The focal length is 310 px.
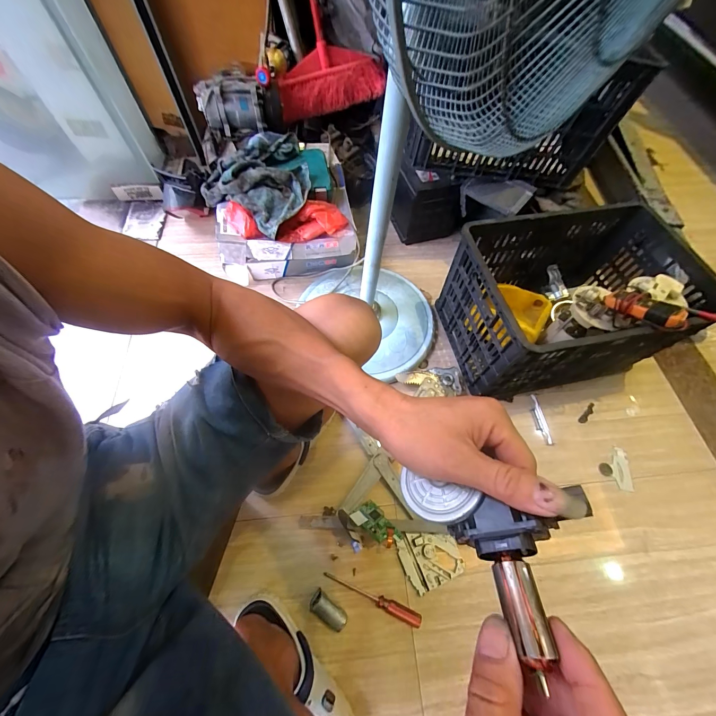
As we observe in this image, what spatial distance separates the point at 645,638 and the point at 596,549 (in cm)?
14.4

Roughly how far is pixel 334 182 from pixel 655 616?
1235mm

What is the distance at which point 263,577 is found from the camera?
60.0cm

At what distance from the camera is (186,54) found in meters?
0.84

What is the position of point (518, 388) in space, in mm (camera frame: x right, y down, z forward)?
(390, 74, 748)

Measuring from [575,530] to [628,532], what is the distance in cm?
10.6

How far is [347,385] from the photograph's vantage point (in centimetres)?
25.5

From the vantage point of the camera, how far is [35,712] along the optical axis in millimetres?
237

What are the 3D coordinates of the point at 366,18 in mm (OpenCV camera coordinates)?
(19, -790, 718)

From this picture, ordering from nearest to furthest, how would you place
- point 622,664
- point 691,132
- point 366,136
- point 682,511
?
point 622,664
point 682,511
point 366,136
point 691,132

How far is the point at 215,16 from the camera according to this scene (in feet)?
2.32

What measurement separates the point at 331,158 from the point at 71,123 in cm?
81.1

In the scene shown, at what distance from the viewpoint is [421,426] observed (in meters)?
0.22

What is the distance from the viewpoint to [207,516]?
1.317 feet

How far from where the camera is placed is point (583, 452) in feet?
2.37

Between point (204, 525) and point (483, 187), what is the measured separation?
0.93 metres

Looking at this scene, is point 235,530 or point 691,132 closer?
point 235,530

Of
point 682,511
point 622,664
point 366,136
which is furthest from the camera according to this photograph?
point 366,136

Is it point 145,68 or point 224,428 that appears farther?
point 145,68

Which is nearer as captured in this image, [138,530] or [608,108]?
[138,530]

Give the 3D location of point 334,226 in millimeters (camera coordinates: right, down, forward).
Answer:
(-62, -354, 828)

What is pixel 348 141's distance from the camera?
3.026 ft

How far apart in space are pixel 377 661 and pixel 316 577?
0.17m
